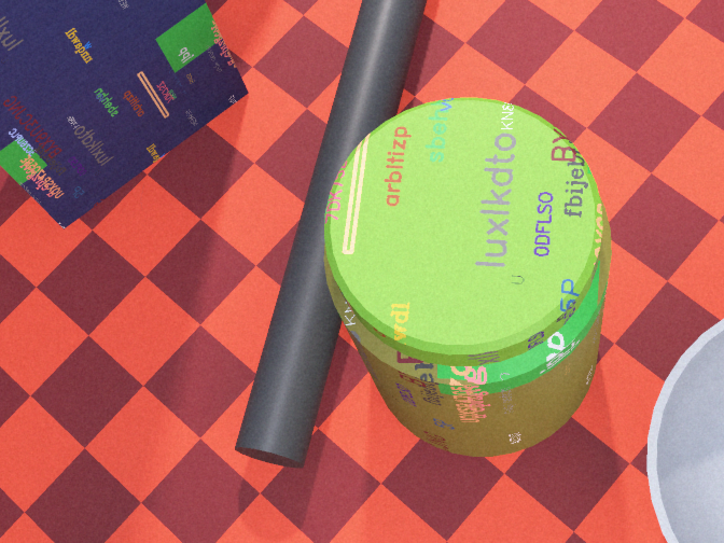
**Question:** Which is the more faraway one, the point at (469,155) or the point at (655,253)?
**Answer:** the point at (655,253)

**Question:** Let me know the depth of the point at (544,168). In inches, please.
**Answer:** around 12.5 inches

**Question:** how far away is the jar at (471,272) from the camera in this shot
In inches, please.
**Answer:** around 12.2 inches

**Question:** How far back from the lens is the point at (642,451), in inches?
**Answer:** around 16.0 inches

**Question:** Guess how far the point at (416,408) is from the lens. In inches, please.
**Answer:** around 14.3 inches

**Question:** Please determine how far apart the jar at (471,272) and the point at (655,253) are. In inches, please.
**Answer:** around 5.7 inches

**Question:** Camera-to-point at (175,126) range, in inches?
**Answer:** around 18.2 inches

